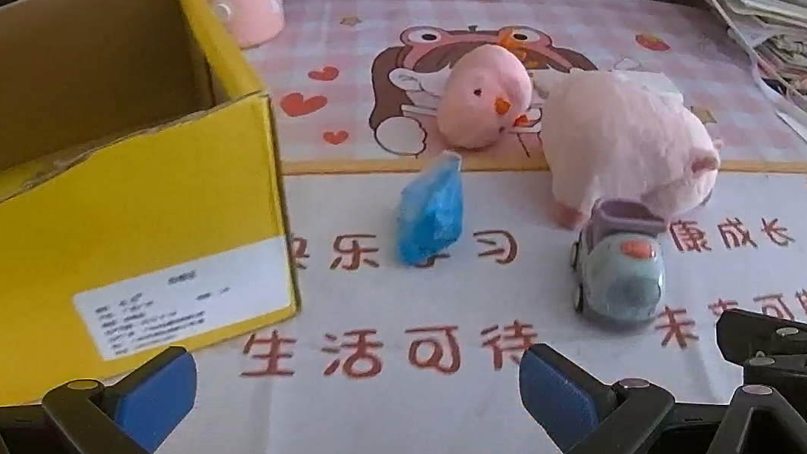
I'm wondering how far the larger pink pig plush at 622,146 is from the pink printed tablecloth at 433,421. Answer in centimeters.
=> 16.3 centimeters
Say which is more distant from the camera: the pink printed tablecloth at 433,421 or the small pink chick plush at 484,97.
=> the small pink chick plush
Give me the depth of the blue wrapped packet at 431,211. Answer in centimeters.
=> 26.5 centimeters
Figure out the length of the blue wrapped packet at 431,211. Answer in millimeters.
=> 48 millimeters
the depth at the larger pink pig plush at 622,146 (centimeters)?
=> 26.3 centimeters
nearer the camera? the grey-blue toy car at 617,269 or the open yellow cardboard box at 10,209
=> the open yellow cardboard box
